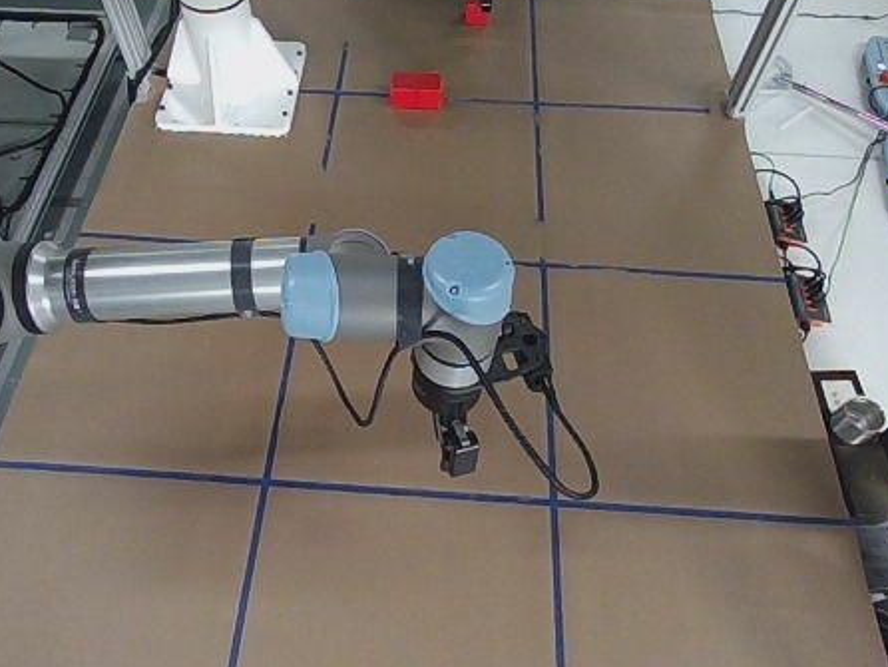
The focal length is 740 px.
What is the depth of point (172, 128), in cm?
141.7
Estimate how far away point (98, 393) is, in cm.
110.2
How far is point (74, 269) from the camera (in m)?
0.722
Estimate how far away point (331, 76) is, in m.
1.511
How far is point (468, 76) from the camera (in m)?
1.511
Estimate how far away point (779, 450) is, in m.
1.052
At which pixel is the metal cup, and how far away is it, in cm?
(857, 419), 108.9 cm
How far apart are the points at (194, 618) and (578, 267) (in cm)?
77.6
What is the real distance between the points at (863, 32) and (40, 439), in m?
1.953
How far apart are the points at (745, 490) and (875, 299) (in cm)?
55.2
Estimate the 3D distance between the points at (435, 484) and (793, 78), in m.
1.267
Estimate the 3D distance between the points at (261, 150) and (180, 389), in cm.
50.2
